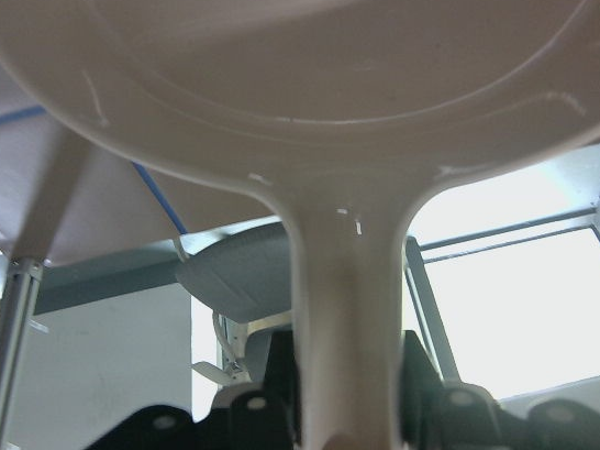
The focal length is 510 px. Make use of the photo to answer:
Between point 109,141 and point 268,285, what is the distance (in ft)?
4.675

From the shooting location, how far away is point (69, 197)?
0.635 metres

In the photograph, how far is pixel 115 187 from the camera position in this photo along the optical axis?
2.066 ft

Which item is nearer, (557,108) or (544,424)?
(544,424)

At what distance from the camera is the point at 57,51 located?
0.520 feet

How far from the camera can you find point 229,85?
187 millimetres

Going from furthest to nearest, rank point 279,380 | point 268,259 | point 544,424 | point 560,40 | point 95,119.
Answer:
1. point 268,259
2. point 560,40
3. point 95,119
4. point 279,380
5. point 544,424

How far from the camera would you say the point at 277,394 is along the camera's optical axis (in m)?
0.114

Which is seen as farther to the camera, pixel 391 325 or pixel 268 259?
pixel 268 259

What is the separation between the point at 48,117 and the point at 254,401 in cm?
52.3

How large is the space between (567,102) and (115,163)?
0.536 meters

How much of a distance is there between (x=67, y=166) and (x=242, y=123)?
47.9cm

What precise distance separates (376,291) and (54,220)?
2.060ft

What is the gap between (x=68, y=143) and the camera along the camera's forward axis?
570 mm

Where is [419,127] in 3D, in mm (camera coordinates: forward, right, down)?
(180, 42, -34)

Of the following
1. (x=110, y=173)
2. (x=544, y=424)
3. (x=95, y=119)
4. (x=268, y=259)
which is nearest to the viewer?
(x=544, y=424)

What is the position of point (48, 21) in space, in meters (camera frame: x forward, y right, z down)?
(0.160, -0.078, -0.063)

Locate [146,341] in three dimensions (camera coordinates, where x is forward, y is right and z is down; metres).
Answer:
(2.004, -0.595, 0.453)

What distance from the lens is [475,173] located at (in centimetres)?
13.7

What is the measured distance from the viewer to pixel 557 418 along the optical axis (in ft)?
0.327

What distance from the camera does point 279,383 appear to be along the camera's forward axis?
12.1 centimetres

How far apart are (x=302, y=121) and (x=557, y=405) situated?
0.413ft
